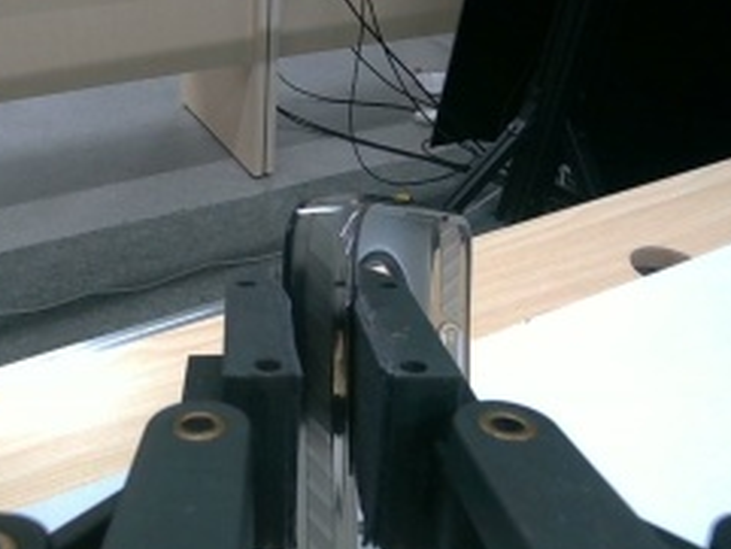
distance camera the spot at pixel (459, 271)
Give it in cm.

12.5

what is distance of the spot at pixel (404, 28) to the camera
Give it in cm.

176.1

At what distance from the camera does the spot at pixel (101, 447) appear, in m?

0.308

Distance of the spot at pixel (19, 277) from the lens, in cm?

137.9

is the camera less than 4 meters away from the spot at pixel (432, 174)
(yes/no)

yes

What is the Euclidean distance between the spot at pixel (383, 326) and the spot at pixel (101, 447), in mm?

268

